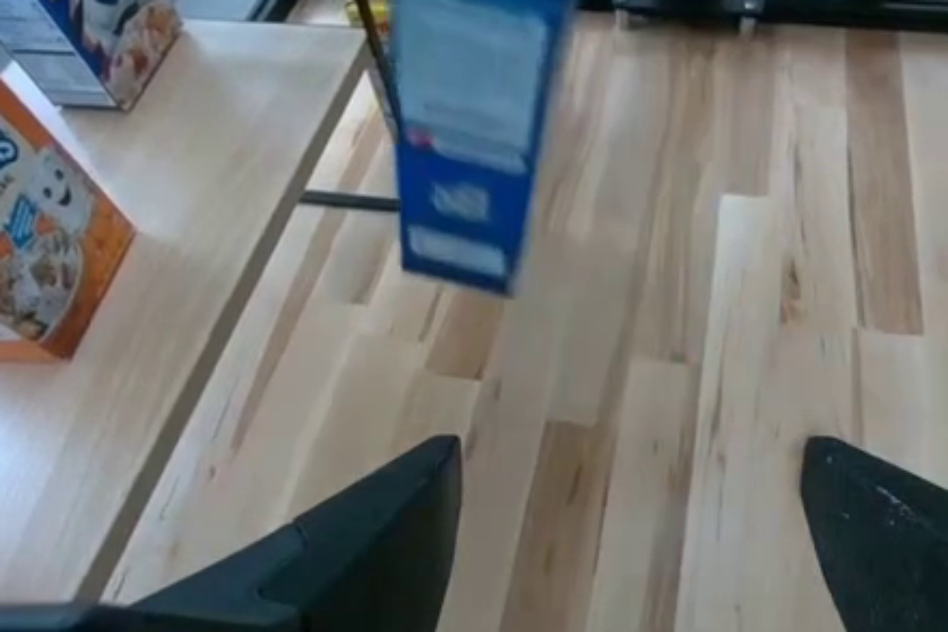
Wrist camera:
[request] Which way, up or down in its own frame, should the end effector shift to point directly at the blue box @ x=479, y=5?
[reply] Up.
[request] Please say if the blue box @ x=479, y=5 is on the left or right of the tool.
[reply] Left.
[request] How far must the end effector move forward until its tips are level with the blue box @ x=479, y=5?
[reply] 8.4 centimetres.
